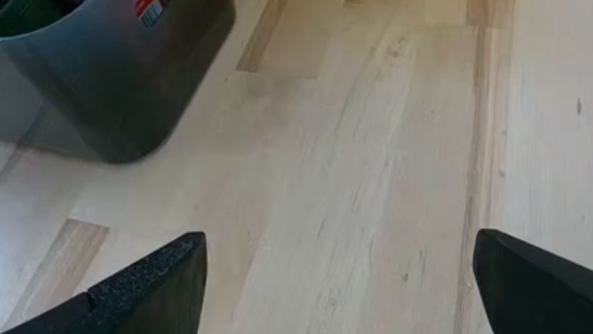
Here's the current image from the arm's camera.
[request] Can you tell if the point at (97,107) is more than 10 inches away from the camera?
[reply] nope
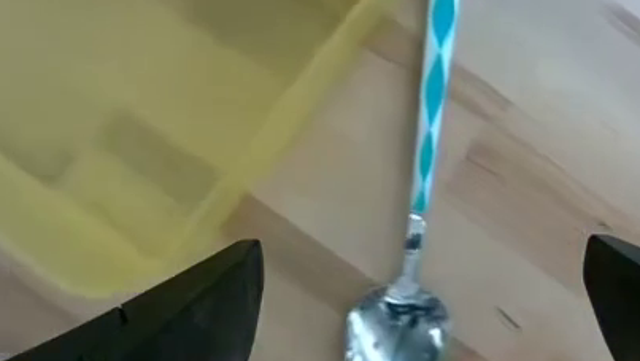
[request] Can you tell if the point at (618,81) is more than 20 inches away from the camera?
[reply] nope
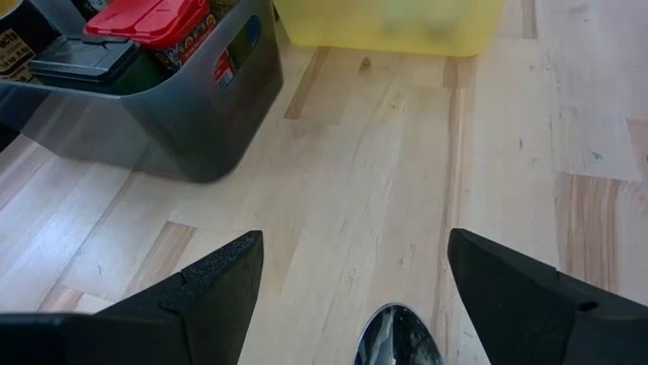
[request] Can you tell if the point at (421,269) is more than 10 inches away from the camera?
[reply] nope
